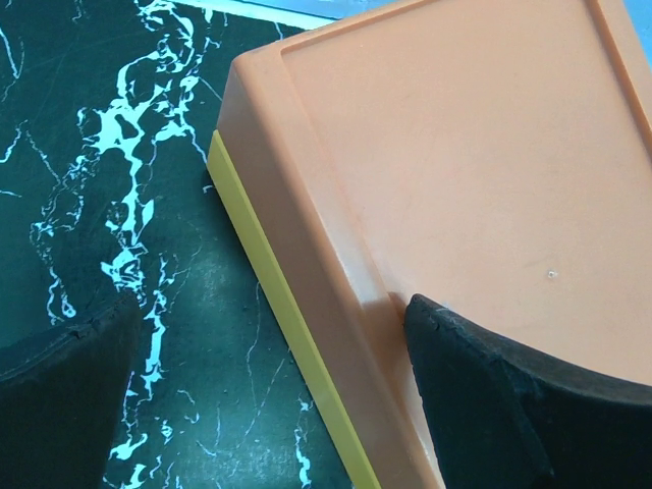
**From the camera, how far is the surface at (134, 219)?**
approx. 261 millimetres

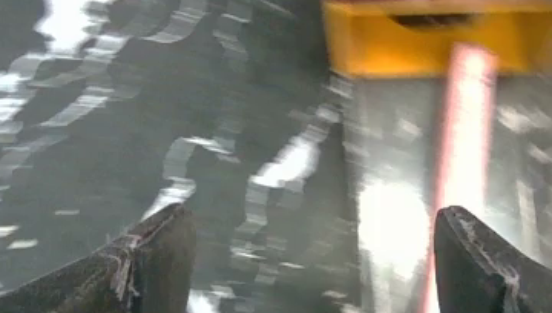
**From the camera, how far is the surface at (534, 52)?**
approx. 279 millimetres

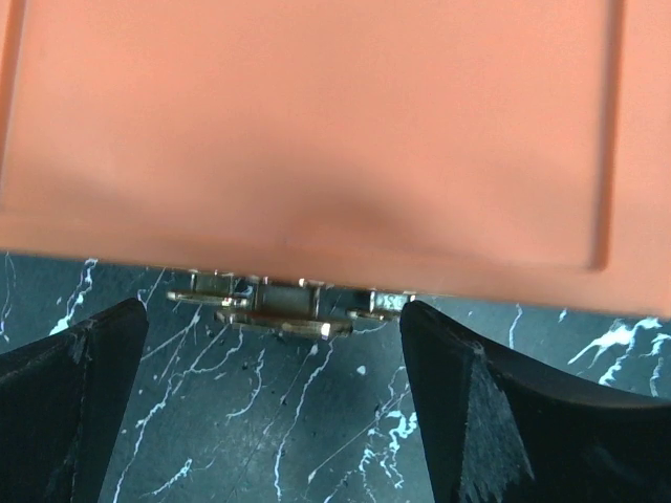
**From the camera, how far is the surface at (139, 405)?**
approx. 235 millimetres

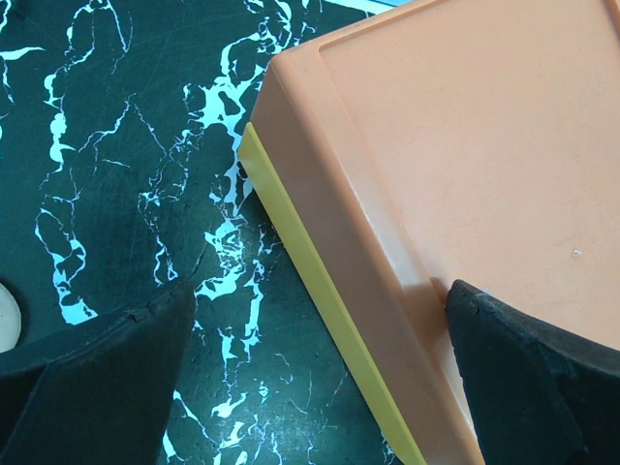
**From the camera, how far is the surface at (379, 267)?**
approx. 142 millimetres

